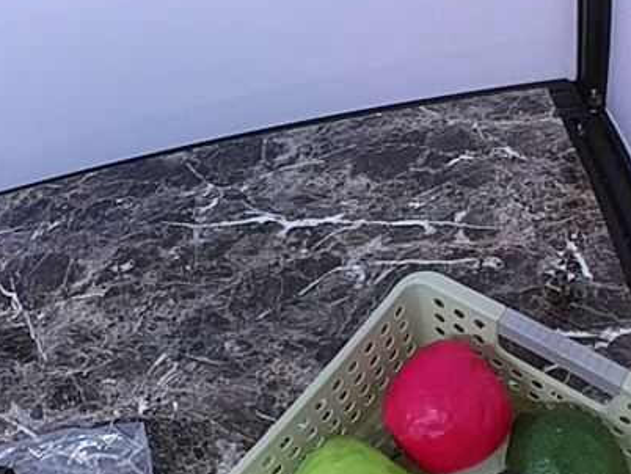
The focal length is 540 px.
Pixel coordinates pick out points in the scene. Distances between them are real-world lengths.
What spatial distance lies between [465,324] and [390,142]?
0.265 meters

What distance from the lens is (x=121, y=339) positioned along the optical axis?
1.502 feet

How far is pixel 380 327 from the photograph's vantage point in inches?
12.43

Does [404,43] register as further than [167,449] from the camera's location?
Yes

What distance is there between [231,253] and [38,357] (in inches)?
8.63

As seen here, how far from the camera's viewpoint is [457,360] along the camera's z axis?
29.0 cm

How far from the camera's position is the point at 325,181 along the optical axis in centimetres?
52.3

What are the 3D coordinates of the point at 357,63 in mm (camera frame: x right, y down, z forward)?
(48, -188, 566)

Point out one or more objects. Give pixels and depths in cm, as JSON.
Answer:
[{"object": "red ball", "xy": [444, 404], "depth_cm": 27.4}]

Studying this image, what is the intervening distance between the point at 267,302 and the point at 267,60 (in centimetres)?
27.6

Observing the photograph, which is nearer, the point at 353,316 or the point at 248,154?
the point at 353,316

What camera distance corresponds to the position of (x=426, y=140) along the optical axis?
525mm

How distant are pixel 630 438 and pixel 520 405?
0.259 feet

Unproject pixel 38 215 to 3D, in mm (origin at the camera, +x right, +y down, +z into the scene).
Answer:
(-354, -27, 625)

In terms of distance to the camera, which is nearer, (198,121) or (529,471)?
(529,471)

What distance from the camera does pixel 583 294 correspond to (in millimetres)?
372

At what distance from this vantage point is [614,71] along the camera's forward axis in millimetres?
495

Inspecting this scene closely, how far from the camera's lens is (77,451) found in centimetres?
38.8
